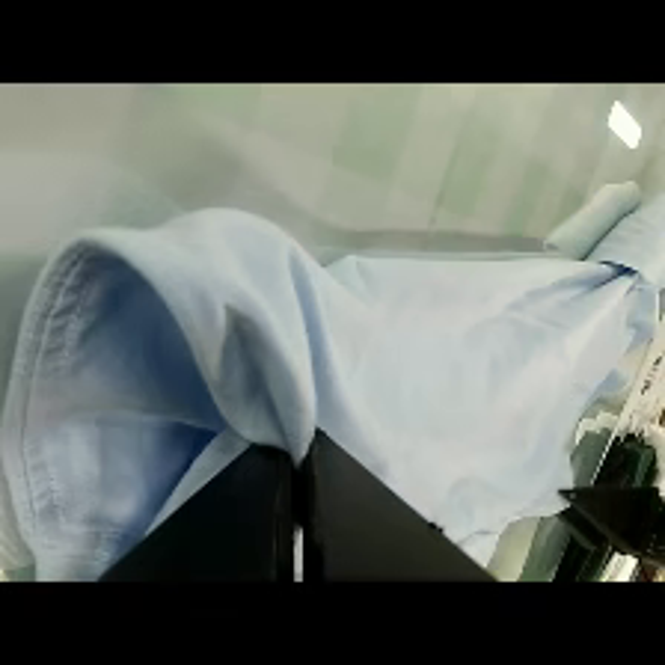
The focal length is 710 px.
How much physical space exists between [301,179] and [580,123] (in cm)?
23.2

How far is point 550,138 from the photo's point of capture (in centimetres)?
35.2

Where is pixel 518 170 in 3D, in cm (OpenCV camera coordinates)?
(9.8, -8.1, 33.5)

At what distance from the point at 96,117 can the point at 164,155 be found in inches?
0.84

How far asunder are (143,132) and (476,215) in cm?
19.2

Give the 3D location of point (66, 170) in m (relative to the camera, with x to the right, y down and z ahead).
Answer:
(-0.050, -0.036, 0.148)

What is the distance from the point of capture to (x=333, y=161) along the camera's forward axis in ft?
0.72

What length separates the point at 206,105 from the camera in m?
0.17

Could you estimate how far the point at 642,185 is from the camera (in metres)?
0.52

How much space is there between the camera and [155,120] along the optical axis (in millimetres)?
161

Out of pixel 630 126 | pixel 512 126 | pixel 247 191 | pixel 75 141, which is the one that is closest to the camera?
pixel 75 141

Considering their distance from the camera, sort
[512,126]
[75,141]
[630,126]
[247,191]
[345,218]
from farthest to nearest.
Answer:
[630,126]
[512,126]
[345,218]
[247,191]
[75,141]

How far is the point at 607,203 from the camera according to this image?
0.47 m

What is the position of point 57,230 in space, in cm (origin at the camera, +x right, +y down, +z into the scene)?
(-5.3, -2.4, 15.1)

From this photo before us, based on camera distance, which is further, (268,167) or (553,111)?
(553,111)

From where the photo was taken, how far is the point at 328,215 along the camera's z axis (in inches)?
8.95

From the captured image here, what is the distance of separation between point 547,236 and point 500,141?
0.368 ft

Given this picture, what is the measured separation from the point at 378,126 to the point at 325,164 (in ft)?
0.09

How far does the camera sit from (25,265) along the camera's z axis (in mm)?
148

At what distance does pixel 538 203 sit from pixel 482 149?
3.56 inches

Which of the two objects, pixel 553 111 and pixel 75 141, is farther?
pixel 553 111

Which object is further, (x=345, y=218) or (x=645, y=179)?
(x=645, y=179)

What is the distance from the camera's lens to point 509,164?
324 millimetres
